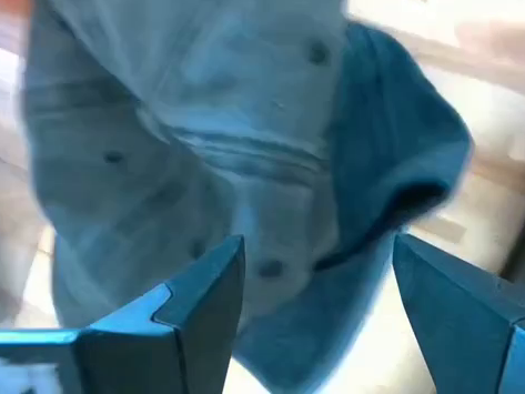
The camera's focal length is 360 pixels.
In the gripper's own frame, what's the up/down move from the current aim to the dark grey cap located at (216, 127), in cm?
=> 3.4 cm up
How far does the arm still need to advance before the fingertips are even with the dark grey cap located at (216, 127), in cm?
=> Approximately 2.6 cm
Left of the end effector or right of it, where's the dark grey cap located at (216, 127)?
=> Left
